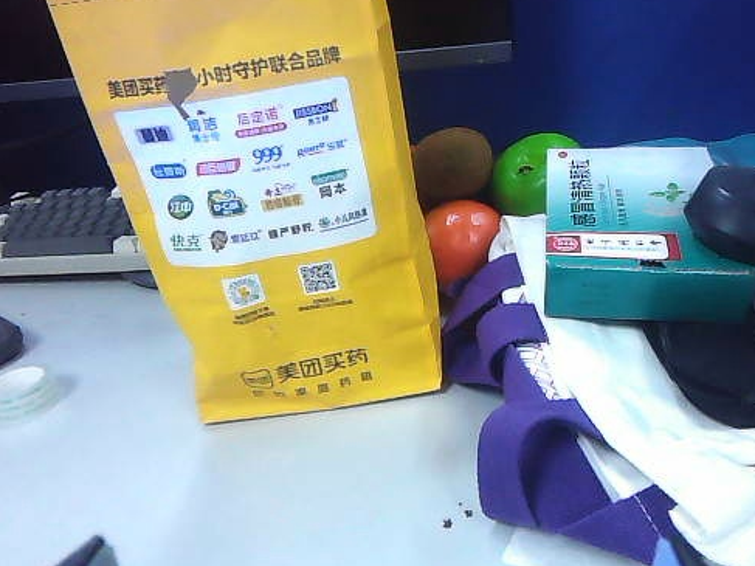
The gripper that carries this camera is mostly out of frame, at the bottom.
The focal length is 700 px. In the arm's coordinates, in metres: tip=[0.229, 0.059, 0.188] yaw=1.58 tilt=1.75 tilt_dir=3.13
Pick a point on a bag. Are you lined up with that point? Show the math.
Bag: at (272, 165)
Going straight down, the gripper lands: below the picture
Gap right in the picture ≈ -0.088 m
Gap up in the picture ≈ 0.272 m
Picture right, in the arm's axes = (cos(yaw), sin(yaw)) = (cos(1.58), sin(1.58)) = (-0.009, 1.000)
Picture up, in the arm's axes = (-sin(yaw), cos(yaw)) = (-1.000, -0.009)
Move = gap right × picture right + gap up × picture up = -0.088 × (-0.009, 1.000) + 0.272 × (-1.000, -0.009) = (-0.271, -0.090) m
Target = tip + move = (0.229, 0.059) + (-0.271, -0.090) = (-0.042, -0.031) m
Length of the move = √((-0.271)² + (-0.090)²) = 0.286 m
Lined up (within 0.02 m)? 0.286 ≥ 0.02, so no
